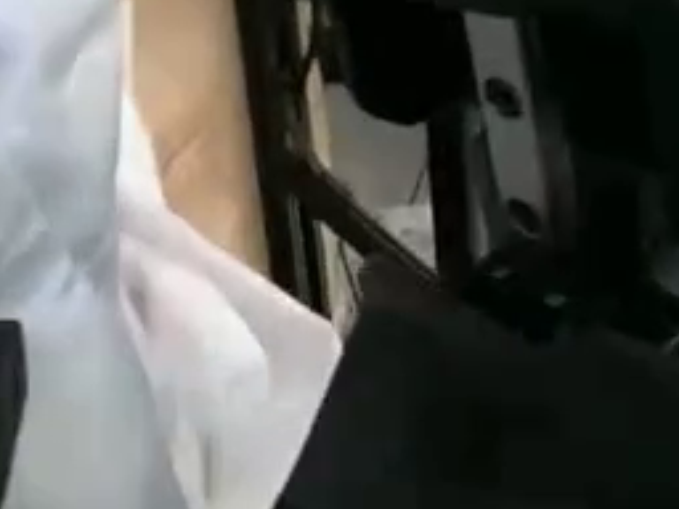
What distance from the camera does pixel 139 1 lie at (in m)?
0.422

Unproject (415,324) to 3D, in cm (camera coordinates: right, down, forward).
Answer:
(1.1, 1.1, 14.1)

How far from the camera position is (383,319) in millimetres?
144

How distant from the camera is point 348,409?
0.140 m

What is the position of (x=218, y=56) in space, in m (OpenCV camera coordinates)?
(-0.076, -0.123, 0.526)

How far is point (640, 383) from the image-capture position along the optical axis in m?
0.093

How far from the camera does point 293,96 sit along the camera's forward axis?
592mm

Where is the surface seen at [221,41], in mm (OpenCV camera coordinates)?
(-75, -134, 530)

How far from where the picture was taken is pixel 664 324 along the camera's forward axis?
126mm

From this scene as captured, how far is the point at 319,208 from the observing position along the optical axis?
0.609 meters

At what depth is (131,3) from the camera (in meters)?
0.416

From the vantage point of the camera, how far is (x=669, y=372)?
3.70 inches

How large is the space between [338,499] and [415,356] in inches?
0.98
